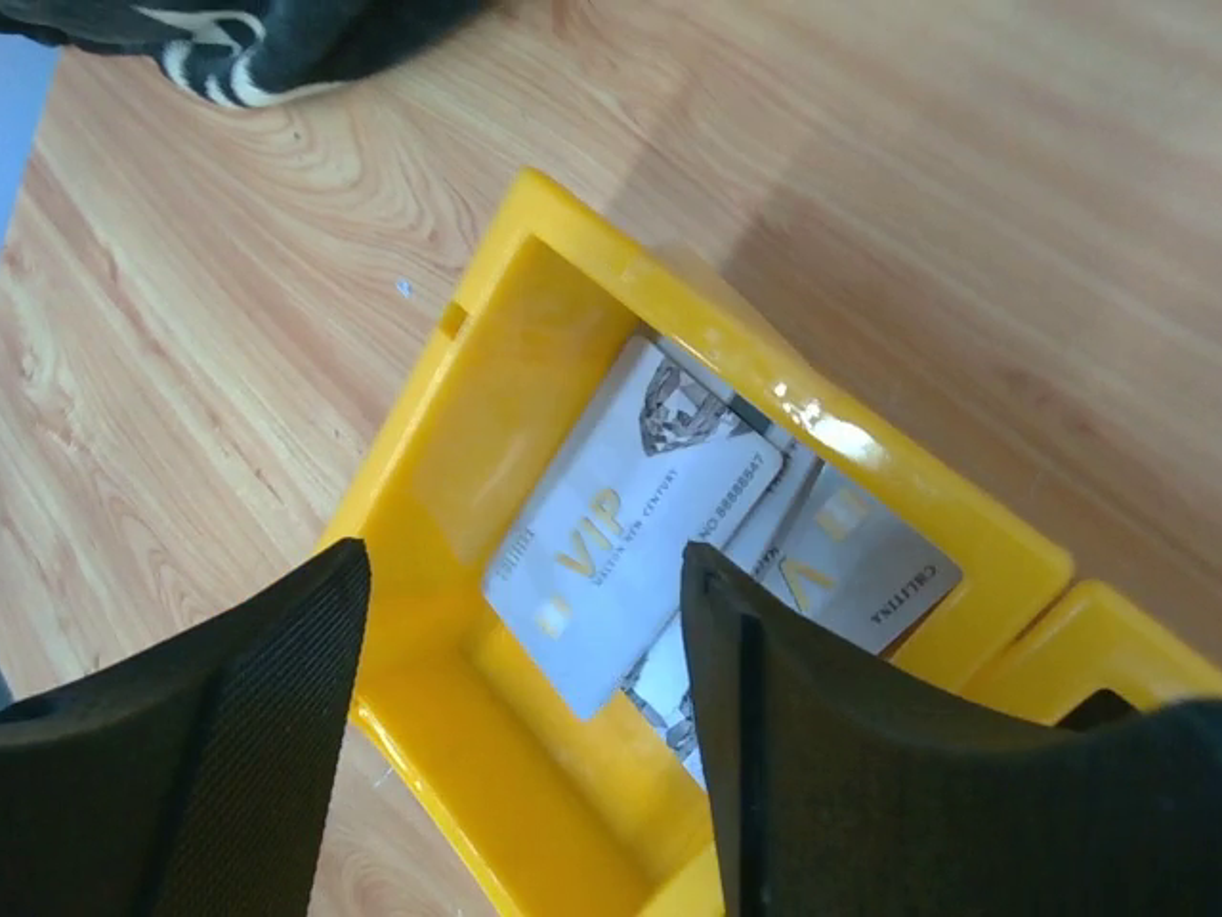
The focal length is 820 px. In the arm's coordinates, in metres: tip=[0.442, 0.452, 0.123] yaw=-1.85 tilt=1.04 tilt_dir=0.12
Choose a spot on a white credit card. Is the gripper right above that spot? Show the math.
White credit card: at (657, 476)
Where the gripper would land: (722, 538)
Error right in the image ~ -0.006 m
Error up in the image ~ 0.016 m
Image right, in the arm's axes = (cos(yaw), sin(yaw)) = (cos(-1.85), sin(-1.85)) = (-0.276, -0.961)
Image up, in the arm's axes = (-sin(yaw), cos(yaw)) = (0.961, -0.276)
Move = error right * image right + error up * image up = -0.006 * (-0.276, -0.961) + 0.016 * (0.961, -0.276) = (0.017, 0.001) m
Target = tip + move = (0.442, 0.452) + (0.017, 0.001) = (0.459, 0.453) m
Distance to move = sqrt(0.017**2 + 0.001**2) = 0.017 m
Lined up (within 0.02 m)? 0.017 < 0.02, so yes
